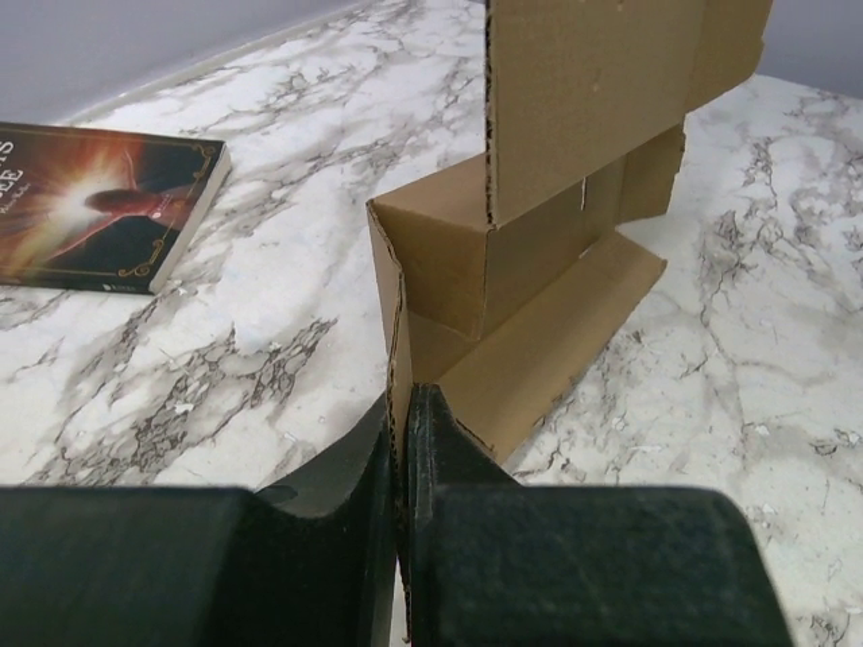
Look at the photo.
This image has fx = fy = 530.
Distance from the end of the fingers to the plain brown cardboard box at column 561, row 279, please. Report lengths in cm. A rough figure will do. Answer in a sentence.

The distance from the fingertips to the plain brown cardboard box at column 561, row 279 is 18 cm.

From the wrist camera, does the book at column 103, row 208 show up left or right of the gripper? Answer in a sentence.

Measured against the claw, the book at column 103, row 208 lies left.

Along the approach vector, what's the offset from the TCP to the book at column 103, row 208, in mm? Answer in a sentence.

Looking down the gripper's axis, the fingertips are behind the book at column 103, row 208 by 206 mm.

